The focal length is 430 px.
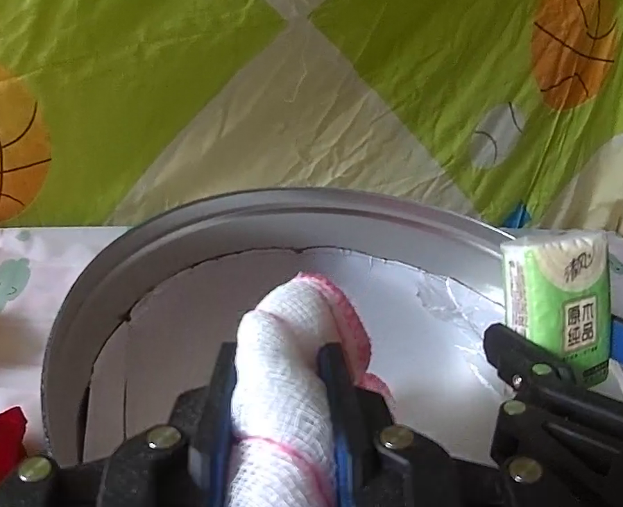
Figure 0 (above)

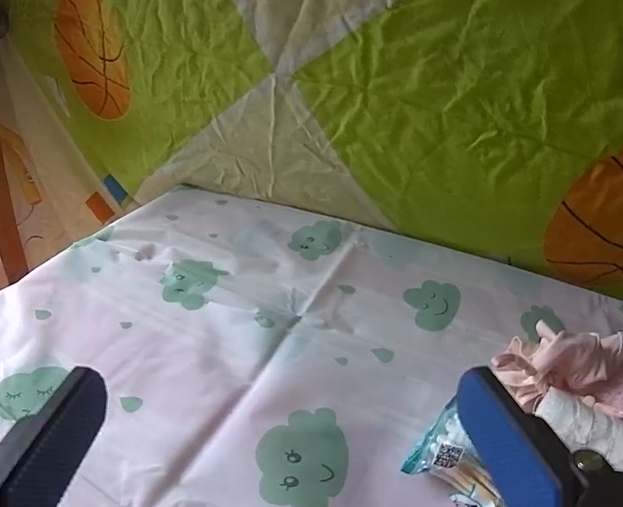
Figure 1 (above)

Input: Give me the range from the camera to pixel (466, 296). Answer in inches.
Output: 13.1 in
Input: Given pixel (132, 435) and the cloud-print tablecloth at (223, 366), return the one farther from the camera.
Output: the cloud-print tablecloth at (223, 366)
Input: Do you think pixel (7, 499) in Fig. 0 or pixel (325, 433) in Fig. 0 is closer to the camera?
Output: pixel (7, 499) in Fig. 0
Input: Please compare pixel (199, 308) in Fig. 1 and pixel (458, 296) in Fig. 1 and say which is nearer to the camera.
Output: pixel (199, 308) in Fig. 1
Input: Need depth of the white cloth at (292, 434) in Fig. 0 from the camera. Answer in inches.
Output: 3.3 in
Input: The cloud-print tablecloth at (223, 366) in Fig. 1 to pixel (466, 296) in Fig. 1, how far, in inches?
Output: 8.0 in
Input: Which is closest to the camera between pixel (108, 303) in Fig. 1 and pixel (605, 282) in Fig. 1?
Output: pixel (108, 303) in Fig. 1
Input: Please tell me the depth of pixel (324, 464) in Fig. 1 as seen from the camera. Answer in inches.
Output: 7.5 in
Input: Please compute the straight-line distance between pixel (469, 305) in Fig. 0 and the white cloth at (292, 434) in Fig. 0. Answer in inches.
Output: 8.9 in
